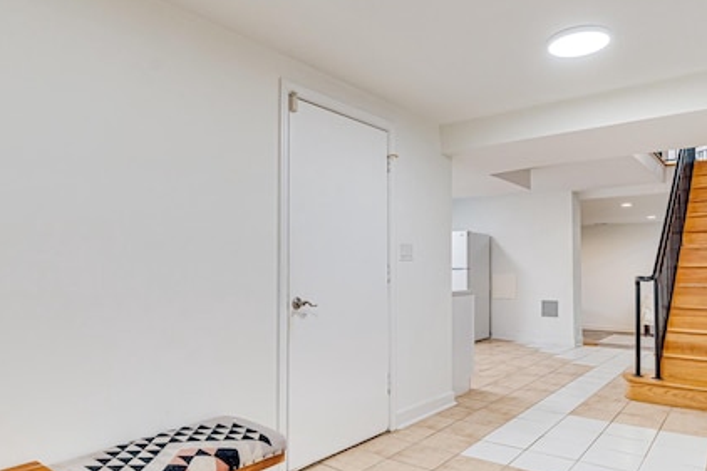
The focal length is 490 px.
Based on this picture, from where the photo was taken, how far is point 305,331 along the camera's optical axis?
112 inches

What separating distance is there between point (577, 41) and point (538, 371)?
3949mm

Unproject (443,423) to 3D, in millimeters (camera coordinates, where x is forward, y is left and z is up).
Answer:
(3616, -679, -1419)

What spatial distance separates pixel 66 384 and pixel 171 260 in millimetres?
634

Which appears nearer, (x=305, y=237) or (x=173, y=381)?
(x=173, y=381)

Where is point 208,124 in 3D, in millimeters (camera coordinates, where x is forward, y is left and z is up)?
(2423, 694, 528)

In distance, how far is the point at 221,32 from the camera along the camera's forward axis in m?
2.52

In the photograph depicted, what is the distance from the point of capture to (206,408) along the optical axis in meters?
2.32

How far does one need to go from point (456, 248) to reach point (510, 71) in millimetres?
4627

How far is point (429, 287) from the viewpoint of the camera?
3897mm

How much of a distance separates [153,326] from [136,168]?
2.23 feet

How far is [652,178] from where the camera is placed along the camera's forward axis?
6.37m

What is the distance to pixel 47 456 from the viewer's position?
1.81 m

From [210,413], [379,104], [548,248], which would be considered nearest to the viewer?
[210,413]

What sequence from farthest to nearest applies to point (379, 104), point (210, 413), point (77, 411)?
point (379, 104), point (210, 413), point (77, 411)

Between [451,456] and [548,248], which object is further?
[548,248]

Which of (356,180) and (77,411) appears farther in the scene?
(356,180)

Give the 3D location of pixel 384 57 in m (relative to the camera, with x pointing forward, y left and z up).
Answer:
(2.83, -0.18, 1.00)

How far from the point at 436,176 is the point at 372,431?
2.02 m

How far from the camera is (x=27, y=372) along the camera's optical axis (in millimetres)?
1789

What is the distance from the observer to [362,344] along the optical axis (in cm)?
321

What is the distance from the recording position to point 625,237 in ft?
32.6

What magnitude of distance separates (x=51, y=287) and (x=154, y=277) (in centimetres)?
40
